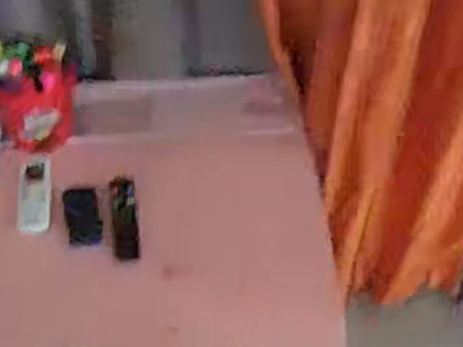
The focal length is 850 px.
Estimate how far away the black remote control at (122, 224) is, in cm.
126.7
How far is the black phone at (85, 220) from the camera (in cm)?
126.9
